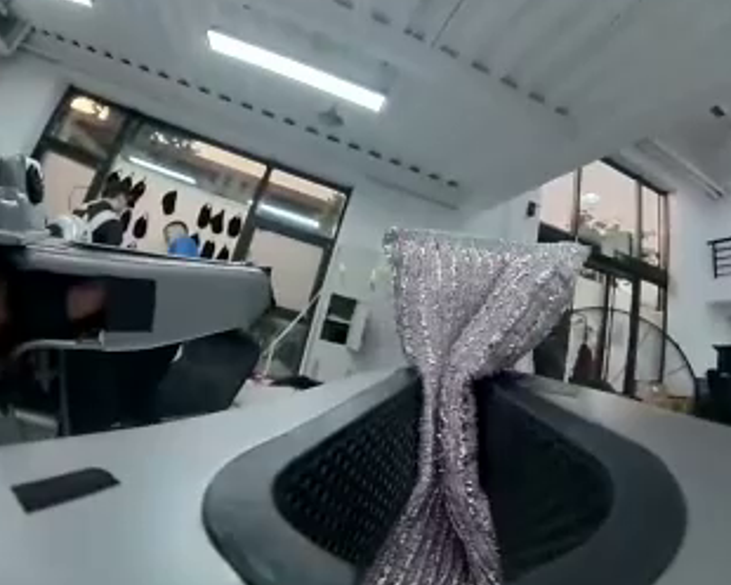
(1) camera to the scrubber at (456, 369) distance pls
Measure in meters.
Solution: 0.10 meters.
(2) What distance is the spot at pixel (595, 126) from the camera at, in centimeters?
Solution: 190 centimeters, roughly.
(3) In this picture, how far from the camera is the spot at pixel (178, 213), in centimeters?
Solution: Depth: 353 centimeters.
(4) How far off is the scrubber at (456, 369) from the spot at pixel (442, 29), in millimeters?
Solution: approx 2202 millimeters
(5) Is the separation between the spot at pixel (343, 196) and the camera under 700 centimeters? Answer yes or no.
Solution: yes
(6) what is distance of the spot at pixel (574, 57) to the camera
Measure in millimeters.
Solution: The spot at pixel (574, 57) sits about 1499 millimeters away.
